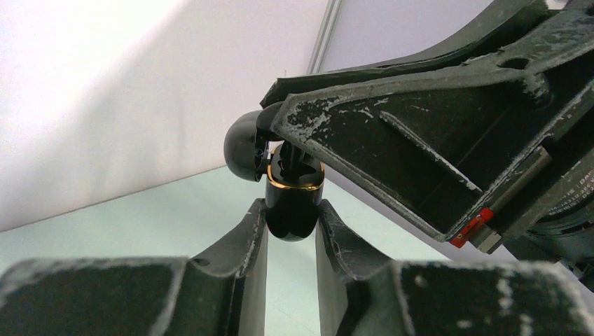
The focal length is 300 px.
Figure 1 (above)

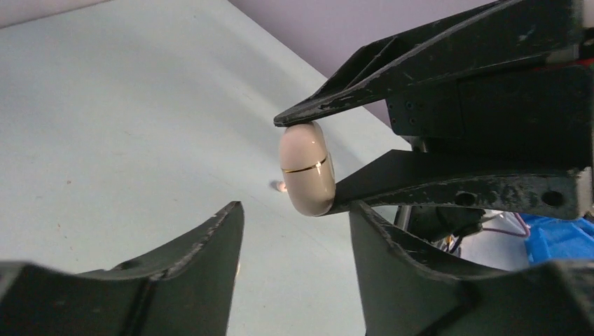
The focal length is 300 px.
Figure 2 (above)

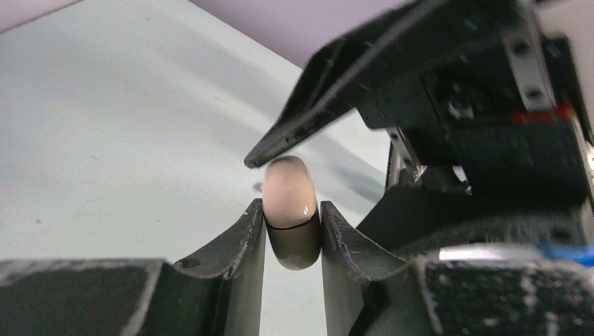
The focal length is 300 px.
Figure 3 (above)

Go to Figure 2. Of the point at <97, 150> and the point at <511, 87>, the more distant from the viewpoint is the point at <97, 150>.
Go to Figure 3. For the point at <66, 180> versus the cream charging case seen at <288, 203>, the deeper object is the point at <66, 180>.
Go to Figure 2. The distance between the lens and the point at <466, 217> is 20.4 in.
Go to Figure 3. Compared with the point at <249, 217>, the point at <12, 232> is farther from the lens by 8.5 in.
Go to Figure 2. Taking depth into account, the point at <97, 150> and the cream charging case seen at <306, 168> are 15.5 in apart.
